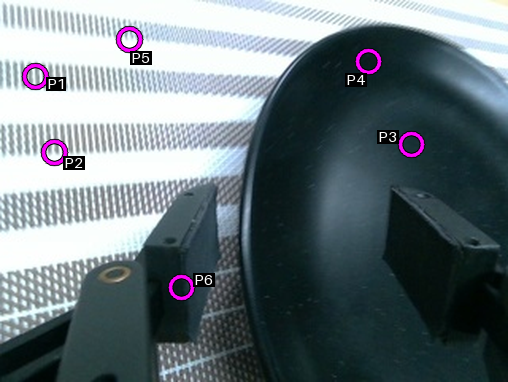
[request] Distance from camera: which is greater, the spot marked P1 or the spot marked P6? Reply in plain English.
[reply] The spot marked P1 is further away.
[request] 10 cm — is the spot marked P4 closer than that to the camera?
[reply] No.
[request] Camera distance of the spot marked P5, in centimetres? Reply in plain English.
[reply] 13.3 cm, roughly.
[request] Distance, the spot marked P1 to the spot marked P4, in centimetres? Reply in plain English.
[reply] About 13.1 cm apart.
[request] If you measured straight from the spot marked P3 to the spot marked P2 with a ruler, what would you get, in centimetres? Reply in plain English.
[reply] Close to 15.3 cm.
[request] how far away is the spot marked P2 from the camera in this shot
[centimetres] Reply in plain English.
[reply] Estimated at 11.1 cm.
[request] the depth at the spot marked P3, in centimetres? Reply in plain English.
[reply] I'd estimate 16.8 cm.
